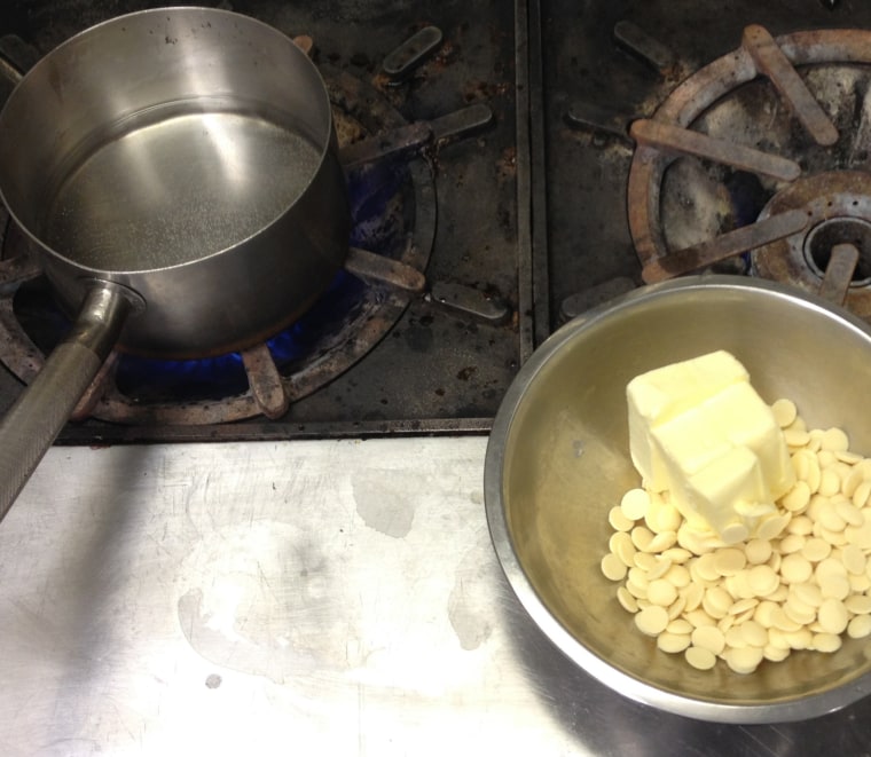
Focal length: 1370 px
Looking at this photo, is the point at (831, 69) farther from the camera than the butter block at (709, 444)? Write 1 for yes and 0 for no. 1
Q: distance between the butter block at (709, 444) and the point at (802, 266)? around 18.6 cm
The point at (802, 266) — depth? around 83.4 cm
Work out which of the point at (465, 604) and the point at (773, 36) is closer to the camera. the point at (465, 604)
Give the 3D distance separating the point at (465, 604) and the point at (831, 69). around 42.8 cm
